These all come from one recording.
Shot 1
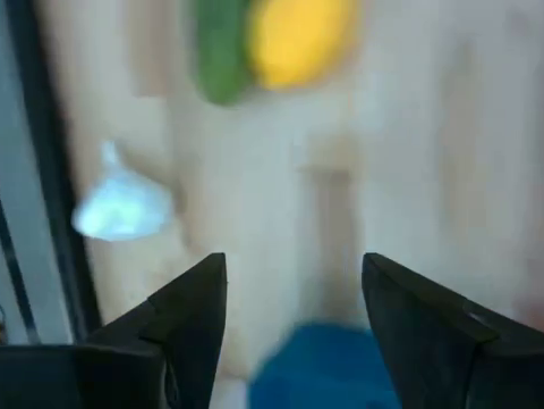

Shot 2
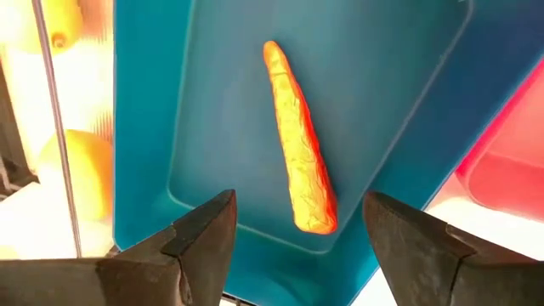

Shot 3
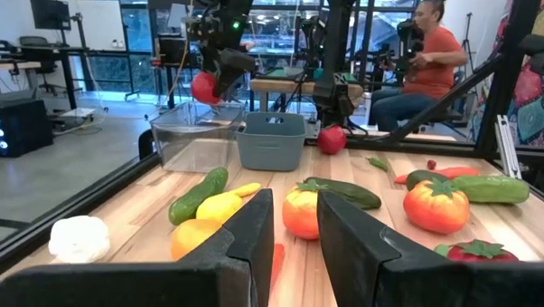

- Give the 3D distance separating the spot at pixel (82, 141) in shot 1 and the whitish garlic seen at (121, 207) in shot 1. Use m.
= 0.089
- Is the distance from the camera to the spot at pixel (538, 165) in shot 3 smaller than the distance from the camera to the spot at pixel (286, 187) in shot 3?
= No
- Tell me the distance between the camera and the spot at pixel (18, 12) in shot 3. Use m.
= 3.612
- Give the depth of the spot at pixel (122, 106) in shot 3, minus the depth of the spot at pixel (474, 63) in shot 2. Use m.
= 4.570
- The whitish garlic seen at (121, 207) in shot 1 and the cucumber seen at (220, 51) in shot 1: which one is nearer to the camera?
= cucumber
